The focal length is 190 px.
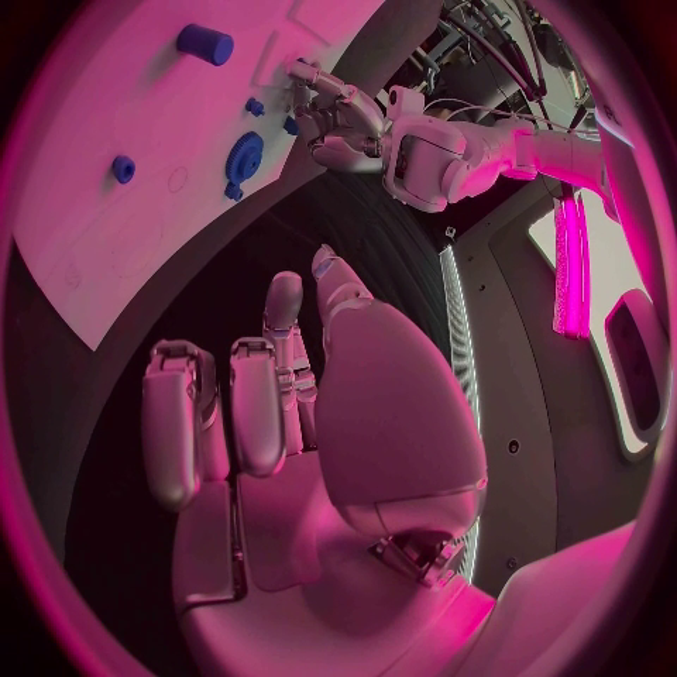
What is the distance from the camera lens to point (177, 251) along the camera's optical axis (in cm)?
19.8

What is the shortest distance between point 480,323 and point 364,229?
4.403ft

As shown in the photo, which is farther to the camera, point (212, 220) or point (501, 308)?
point (501, 308)

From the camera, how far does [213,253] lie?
0.31m

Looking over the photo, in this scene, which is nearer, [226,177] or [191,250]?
[226,177]

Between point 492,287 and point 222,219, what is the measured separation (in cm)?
229.1

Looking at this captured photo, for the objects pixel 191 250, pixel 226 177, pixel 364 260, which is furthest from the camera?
pixel 364 260

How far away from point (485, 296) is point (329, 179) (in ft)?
5.80

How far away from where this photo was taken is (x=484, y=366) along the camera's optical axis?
133.0cm

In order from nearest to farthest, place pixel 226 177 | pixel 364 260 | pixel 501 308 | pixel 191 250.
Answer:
pixel 226 177
pixel 191 250
pixel 364 260
pixel 501 308

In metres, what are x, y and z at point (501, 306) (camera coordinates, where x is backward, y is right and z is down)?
(-1.402, 1.621, -0.245)

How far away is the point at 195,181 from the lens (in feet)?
0.47

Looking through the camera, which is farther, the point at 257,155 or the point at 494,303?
the point at 494,303

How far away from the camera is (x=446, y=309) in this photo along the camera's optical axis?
1.97 meters

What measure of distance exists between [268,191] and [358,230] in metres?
0.95

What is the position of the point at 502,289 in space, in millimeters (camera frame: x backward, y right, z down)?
(-1444, 1709, -393)

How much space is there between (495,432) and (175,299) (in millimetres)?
1762

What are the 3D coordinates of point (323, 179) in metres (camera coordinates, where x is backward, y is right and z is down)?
(-1.112, -0.064, -0.855)

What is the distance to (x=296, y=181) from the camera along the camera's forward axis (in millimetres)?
471

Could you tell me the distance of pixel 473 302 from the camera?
170.7 centimetres

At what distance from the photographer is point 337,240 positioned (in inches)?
39.04

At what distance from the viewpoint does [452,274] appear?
7.013 ft

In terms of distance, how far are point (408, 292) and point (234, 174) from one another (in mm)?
1424
